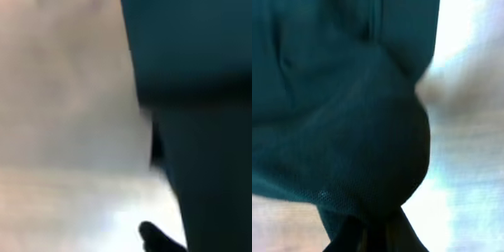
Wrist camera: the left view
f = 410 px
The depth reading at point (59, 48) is 27.7 cm.
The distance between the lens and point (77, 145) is 29.5 cm.
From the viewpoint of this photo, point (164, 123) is 27.9 cm away.
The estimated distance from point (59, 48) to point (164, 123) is 8.1 cm.
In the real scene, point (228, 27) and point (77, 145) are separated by 12.9 cm, point to point.
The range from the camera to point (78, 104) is 28.6 cm.
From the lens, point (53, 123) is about 29.3 cm away.
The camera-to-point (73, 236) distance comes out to 31.7 cm.
